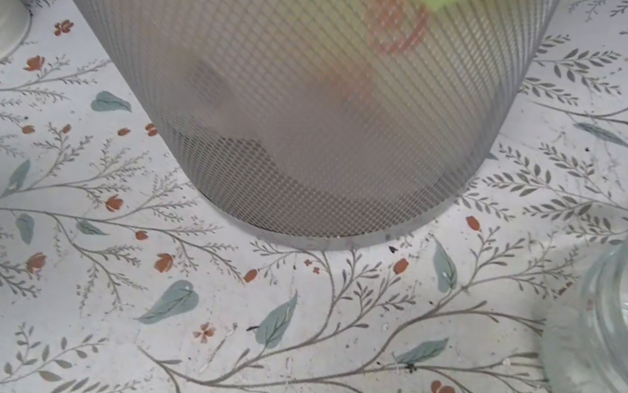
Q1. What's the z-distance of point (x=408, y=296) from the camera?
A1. Around 0.233 metres.

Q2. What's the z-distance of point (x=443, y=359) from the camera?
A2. Around 0.212 metres.

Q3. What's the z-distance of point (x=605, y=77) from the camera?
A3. Around 0.301 metres.

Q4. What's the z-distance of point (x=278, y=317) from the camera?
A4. Around 0.235 metres.

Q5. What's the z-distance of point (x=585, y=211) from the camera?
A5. Around 0.249 metres.

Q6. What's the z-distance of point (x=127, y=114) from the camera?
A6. Around 0.328 metres.

